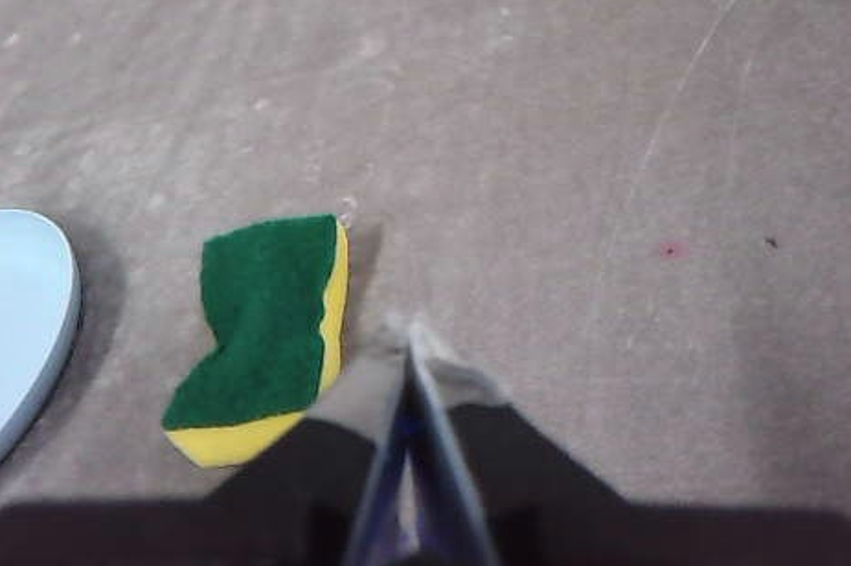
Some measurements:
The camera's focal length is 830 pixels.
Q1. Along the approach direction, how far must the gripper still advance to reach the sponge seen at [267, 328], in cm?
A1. ~18.0 cm

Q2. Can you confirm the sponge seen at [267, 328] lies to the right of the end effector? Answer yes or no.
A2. No

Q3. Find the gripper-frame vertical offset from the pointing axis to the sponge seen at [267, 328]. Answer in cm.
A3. Down 10.7 cm

